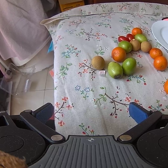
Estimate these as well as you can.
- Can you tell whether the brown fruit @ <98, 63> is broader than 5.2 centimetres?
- no
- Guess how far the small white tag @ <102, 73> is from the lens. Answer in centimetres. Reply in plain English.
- The camera is 23.5 centimetres from the small white tag @ <102, 73>.
